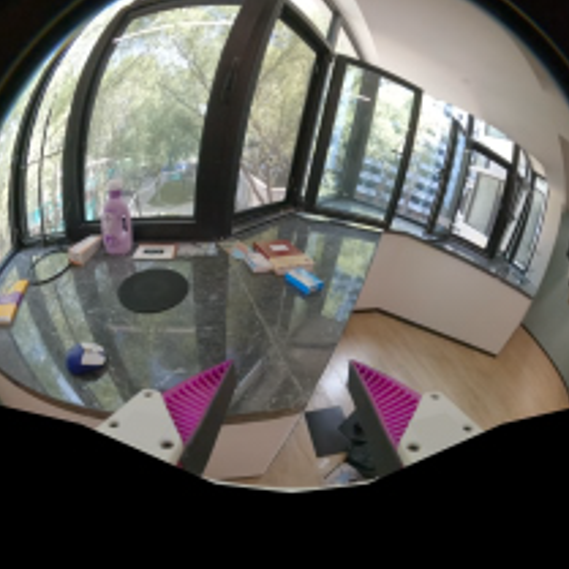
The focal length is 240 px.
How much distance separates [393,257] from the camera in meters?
1.96

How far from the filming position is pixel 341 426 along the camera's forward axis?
1.18 m

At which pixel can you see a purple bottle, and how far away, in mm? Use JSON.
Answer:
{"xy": [118, 224], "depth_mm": 662}

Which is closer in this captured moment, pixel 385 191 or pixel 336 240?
pixel 336 240

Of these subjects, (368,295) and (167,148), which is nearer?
(167,148)

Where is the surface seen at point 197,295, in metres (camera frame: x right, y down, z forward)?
(-0.238, 0.031, 0.621)

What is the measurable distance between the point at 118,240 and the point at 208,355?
570 mm

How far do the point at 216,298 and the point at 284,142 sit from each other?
3.224 ft

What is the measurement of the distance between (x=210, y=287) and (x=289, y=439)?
3.117 ft

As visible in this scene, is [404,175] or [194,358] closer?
[194,358]

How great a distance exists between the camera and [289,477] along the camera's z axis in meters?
0.89

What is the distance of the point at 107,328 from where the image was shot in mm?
440

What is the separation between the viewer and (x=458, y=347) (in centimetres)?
195.0

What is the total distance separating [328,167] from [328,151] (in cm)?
10.8

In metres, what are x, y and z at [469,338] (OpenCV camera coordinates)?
(1.984, 0.610, 1.929)

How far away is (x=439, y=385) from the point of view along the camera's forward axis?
1515mm

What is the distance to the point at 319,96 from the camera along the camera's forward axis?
43.42 inches

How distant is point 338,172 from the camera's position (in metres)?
1.38
